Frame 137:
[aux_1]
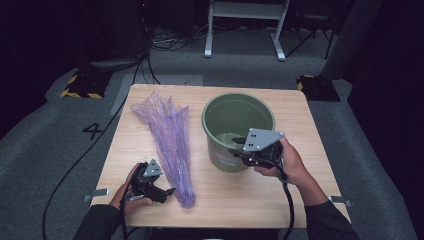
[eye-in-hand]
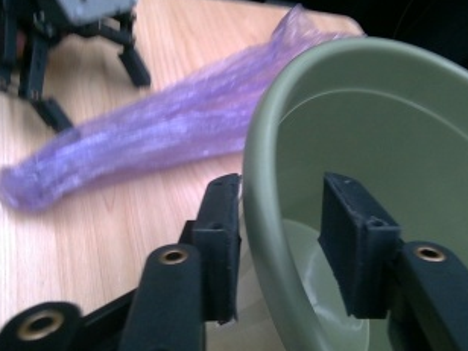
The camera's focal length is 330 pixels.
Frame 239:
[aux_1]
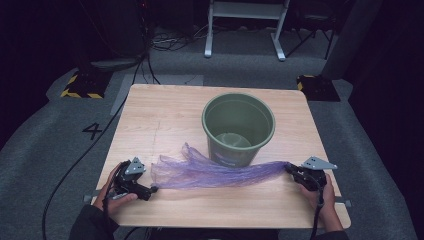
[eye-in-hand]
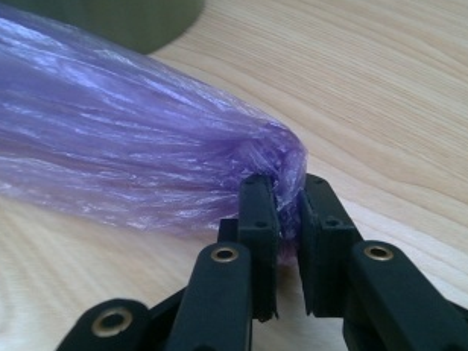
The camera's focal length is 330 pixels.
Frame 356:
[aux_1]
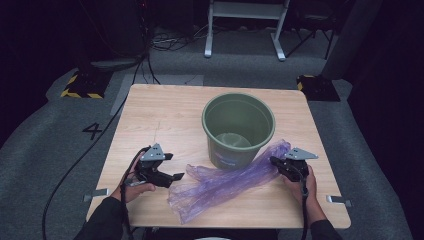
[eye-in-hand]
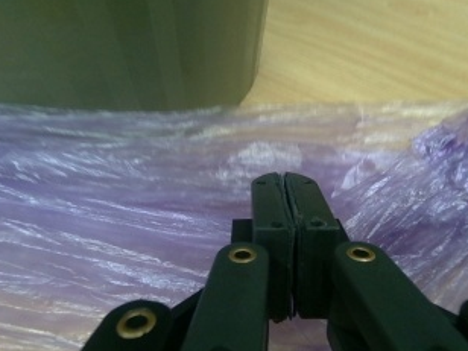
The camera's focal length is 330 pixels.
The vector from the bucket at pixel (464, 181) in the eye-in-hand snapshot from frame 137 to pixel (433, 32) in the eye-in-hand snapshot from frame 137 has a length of 1445 mm.
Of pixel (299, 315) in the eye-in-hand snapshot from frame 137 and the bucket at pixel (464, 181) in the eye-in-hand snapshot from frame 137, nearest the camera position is pixel (299, 315) in the eye-in-hand snapshot from frame 137.
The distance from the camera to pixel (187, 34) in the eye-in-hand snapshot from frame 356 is 122 mm.
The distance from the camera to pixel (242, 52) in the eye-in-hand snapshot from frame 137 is 434 mm.
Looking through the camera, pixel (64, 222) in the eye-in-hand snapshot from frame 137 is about 269 mm away.
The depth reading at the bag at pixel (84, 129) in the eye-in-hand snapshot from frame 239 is 123 mm.
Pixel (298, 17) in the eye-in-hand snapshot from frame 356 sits 216 mm from the camera.
